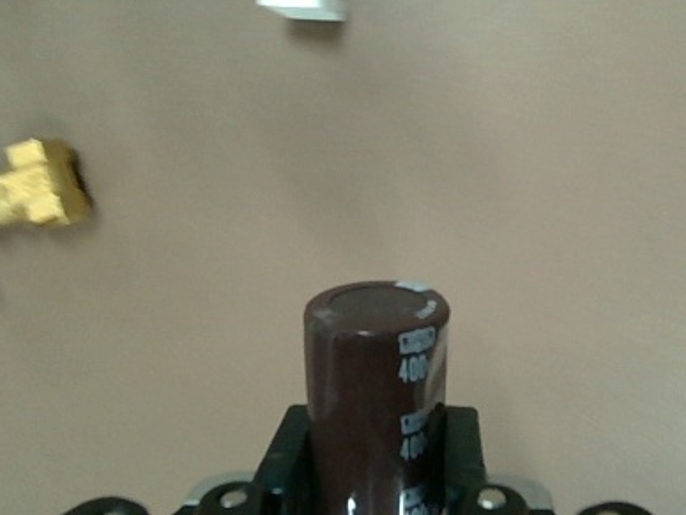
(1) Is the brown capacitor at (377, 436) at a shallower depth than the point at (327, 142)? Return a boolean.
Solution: true
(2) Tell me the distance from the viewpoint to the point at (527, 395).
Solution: about 27.9 cm
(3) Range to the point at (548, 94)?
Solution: about 26.5 cm
